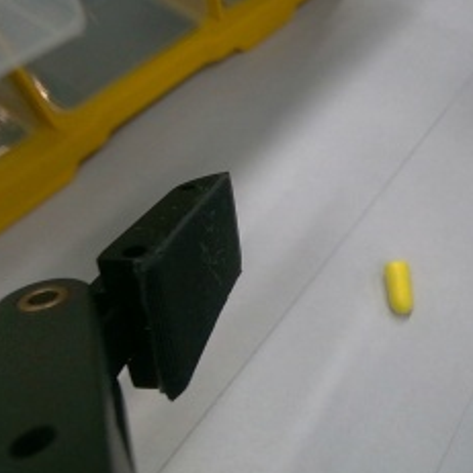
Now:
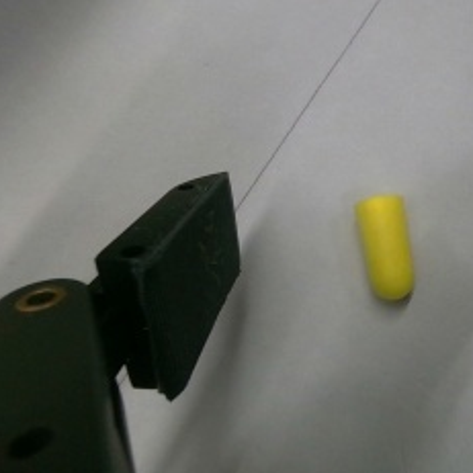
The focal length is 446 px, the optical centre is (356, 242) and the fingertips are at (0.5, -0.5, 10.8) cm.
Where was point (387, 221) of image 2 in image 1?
[401, 272]
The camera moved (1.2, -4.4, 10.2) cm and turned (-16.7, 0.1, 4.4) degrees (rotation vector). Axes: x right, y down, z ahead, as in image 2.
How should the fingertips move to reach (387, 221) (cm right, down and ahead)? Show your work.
Same point in image 1: (401, 272)
Lens distortion: small
Without the rotation = (401, 272) rotated by (16.7, -0.1, -4.4) degrees = (398, 137)
Shift in y = 137 − 221 = -84 px
Pixels from centre = 137 − 242 = -105 px
Depth = (focal length × move down − pixels from centre × move ahead) / shift = (446 × (-4.4) − (-105) × 10.2) / (-84) = (-1962.4 − (-1071)) / (-84) = -891.4 / (-84) = 10.6 cm
Right of the camera = (x − centre x) × depth / focal length = (387 − 356) × 10.6 / 446 = 0.7 cm
Down from the camera = (y − centre y) × depth / focal length = (221 − 242) × 10.6 / 446 = -0.5 cm
Offset = (right, down, depth) − fingertips = (0.7, -0.5, 10.6) − (0.5, -0.5, 10.8) = (0.2, 0.0, -0.2) cm
Is that point where the fingertips would close? yes
